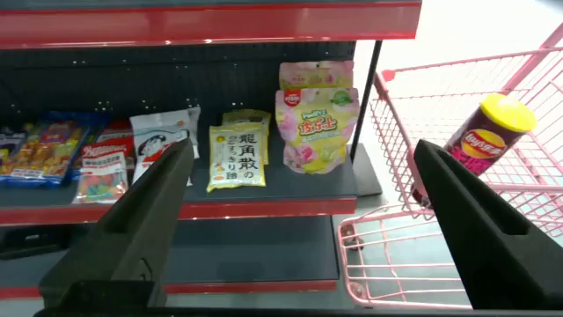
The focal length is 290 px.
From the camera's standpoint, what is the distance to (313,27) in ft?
1.09

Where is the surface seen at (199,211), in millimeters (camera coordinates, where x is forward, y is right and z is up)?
(653, -182, -120)

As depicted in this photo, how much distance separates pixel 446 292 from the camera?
1011 mm

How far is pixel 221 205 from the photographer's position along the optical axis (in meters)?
0.65

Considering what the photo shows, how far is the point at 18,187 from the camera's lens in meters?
0.66

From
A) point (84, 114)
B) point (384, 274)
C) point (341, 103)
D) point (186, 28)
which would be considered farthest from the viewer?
point (384, 274)

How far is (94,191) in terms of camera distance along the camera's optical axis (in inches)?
25.26

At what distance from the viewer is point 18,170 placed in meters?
0.67

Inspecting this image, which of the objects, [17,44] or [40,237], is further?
[40,237]

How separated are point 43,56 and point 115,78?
0.15m

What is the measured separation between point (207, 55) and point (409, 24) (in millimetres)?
490

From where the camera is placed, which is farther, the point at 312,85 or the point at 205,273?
the point at 205,273

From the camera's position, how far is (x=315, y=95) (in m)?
0.59

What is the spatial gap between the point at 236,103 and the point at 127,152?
0.30m

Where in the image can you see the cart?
(396,114)

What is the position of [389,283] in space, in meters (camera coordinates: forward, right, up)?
(1.041, 0.396, -0.450)

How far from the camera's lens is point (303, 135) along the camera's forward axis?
613 mm

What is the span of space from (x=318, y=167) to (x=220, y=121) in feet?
1.00
